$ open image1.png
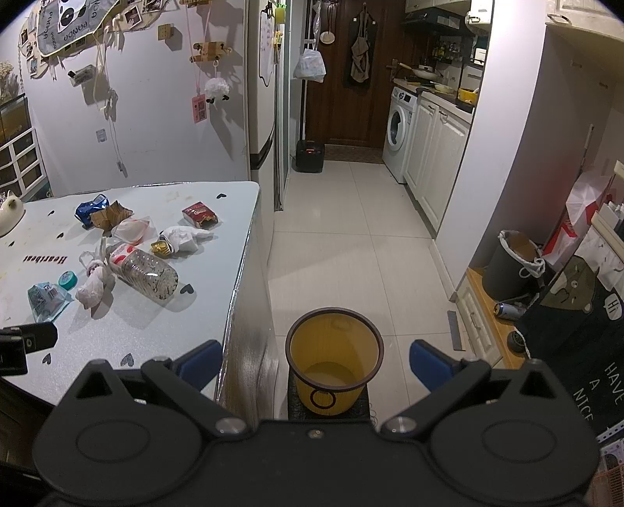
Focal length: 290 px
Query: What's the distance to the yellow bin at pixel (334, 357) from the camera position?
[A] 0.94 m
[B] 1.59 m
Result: [A]
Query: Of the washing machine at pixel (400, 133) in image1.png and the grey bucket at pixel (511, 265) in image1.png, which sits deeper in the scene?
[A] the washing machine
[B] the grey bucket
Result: [A]
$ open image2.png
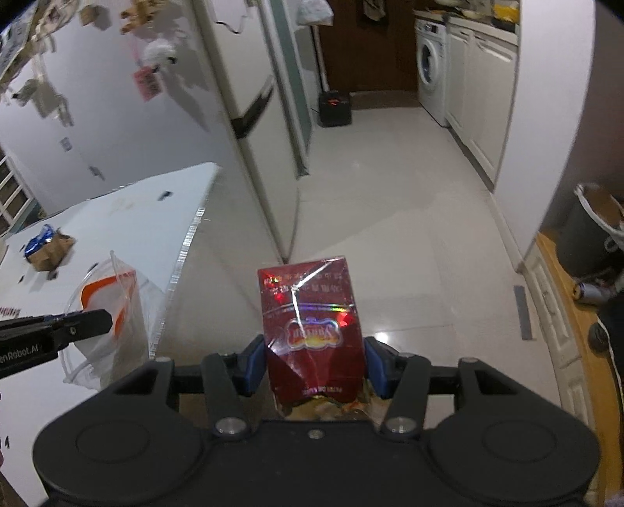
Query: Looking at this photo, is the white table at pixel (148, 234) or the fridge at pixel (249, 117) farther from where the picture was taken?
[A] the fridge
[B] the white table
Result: [A]
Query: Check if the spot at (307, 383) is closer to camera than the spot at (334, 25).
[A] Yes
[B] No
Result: [A]
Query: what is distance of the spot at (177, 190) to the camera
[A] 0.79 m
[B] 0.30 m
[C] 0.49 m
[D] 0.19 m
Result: [C]
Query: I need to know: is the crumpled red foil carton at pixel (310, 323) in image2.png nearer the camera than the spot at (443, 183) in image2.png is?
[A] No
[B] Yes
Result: [B]
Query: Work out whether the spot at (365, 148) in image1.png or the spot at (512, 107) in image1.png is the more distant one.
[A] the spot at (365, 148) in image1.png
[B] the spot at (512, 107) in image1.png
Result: [A]
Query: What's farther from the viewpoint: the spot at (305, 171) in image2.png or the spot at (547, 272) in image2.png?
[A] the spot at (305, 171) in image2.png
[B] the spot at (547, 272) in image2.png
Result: [A]
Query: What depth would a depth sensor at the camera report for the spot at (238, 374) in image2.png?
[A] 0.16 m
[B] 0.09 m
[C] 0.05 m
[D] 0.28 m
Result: [B]
